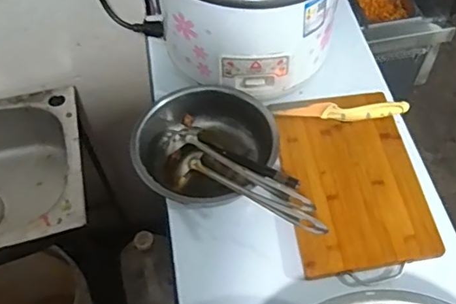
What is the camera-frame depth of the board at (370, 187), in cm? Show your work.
Edge pixels: (312, 116), (345, 274)
Real size across the view ≈ 24.5 cm
Apparent size = √((345 − 312)² + (274 − 116)²) = 161 px
Focal length ≈ 520 px
Distance from the camera = focal length × real size / apparent size = 520 × 24.5 / 161 = 79.1 cm
